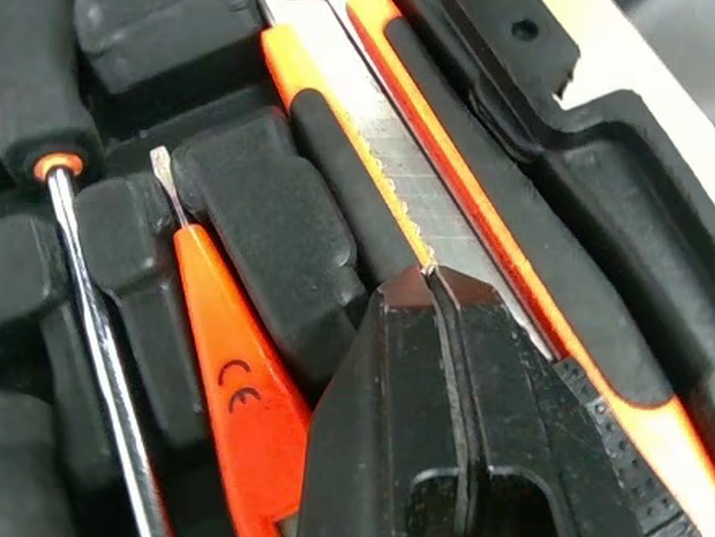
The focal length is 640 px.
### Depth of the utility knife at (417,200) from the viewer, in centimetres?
11.5 cm.

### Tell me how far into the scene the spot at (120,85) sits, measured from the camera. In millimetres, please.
128 mm.

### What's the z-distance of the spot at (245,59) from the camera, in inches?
5.2 in.

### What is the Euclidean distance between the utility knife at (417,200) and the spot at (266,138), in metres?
0.029 m.

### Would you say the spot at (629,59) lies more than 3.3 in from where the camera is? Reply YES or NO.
YES.

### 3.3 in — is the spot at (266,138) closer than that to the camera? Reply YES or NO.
NO.

